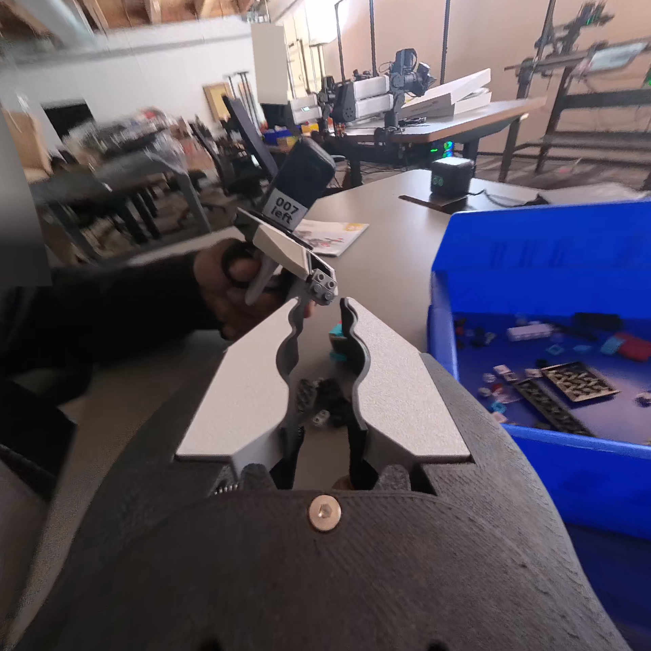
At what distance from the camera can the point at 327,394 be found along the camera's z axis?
0.229m

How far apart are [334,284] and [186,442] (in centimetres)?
11.8

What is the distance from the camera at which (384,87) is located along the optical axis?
112.7cm

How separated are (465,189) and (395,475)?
2.039 feet

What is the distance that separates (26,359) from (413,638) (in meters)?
0.424

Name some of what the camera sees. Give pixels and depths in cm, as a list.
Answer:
- grey table [380,253]: 42.6 cm
- booklet [331,236]: 50.0 cm
- blue bin [542,247]: 23.9 cm

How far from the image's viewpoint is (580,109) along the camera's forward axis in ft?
8.652

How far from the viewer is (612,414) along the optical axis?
188 millimetres

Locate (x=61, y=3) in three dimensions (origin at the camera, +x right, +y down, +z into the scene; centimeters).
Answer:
(-342.2, -416.5, 353.7)

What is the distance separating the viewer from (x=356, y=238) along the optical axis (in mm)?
482

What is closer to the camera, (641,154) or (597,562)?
(597,562)

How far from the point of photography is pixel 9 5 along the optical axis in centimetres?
357.0

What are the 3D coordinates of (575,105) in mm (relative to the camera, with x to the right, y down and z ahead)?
(2258, -1988, 2469)

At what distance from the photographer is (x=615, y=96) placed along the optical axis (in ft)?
6.878

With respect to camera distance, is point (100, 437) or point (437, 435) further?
point (100, 437)

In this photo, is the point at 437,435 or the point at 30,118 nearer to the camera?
the point at 437,435

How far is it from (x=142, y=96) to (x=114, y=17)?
1.095 metres

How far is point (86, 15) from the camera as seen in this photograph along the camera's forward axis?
440.1 cm
